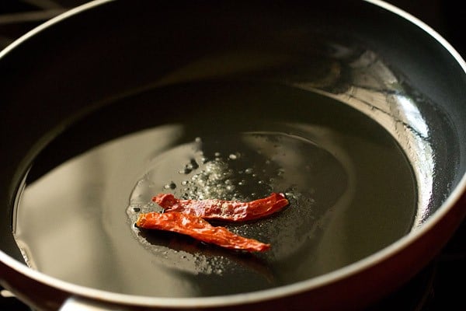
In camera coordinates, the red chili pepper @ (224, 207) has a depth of 39.2cm.
